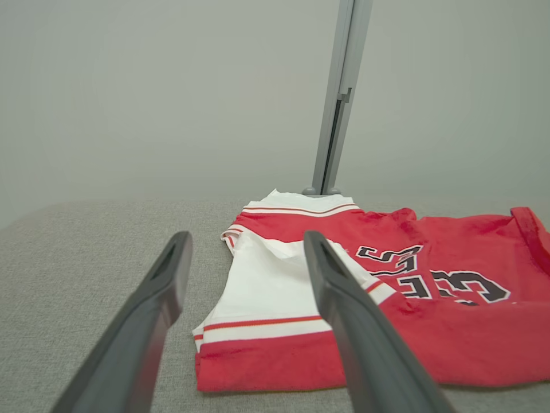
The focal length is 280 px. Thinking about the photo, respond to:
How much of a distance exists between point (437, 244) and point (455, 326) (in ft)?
0.463

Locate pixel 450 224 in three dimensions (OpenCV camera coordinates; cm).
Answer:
(22.6, 2.3, 36.8)

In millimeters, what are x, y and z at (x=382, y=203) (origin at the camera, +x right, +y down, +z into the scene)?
(174, -4, 458)

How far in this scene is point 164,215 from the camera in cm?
38.3

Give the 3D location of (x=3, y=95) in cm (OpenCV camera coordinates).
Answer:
(-64.6, -26.7, 61.1)

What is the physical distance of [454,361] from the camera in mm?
198

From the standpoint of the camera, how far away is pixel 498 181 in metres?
0.895

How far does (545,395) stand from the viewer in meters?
0.194

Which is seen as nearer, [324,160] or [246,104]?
[246,104]

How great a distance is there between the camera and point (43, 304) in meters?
0.229

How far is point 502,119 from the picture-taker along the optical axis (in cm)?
80.3

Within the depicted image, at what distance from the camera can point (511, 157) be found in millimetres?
861

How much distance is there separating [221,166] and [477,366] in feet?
2.234

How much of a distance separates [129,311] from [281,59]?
714 mm

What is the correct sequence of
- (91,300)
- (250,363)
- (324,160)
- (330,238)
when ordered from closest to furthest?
(250,363) < (91,300) < (330,238) < (324,160)

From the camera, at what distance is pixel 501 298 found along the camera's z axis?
0.263 m

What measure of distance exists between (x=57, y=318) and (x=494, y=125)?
1.042 metres

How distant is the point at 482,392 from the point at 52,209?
0.548 metres

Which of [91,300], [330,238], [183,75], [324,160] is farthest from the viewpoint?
[324,160]

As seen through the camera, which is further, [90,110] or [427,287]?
[90,110]

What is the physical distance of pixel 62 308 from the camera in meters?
0.224

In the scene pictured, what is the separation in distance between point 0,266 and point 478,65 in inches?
40.12

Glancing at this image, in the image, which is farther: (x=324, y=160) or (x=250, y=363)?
(x=324, y=160)
